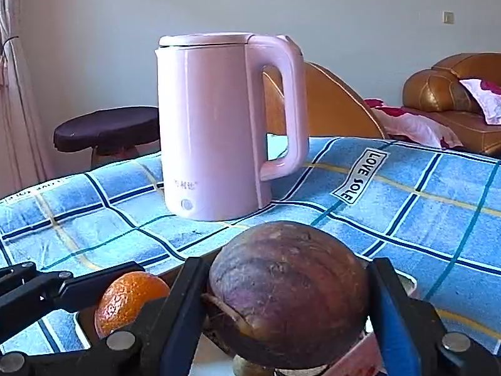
Input: I'm about to grab the purple-brown passion fruit. How wide is it?
Output: Approximately 4.5 cm
Input: For this image, determine the depth of the purple-brown passion fruit.
Output: Approximately 9.5 cm
